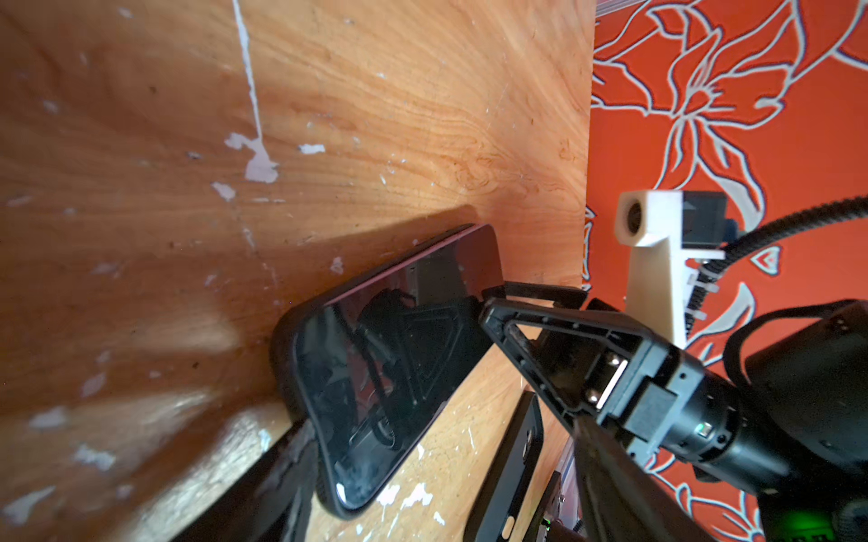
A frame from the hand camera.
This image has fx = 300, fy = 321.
Q: What planar move lines the claw up with the dark phone case at [498, 499], no forward motion?
A. 5.2 centimeters to the right, then 20.3 centimeters up
B. 5.2 centimeters to the left, then 20.3 centimeters down
C. 5.2 centimeters to the right, then 20.3 centimeters down
D. 5.2 centimeters to the left, then 20.3 centimeters up
A: C
Q: Determine if the end effector, advanced 16 centimeters along its pointing direction, would still be short of the dark phone case at [498, 499].
A. Yes
B. No
A: B
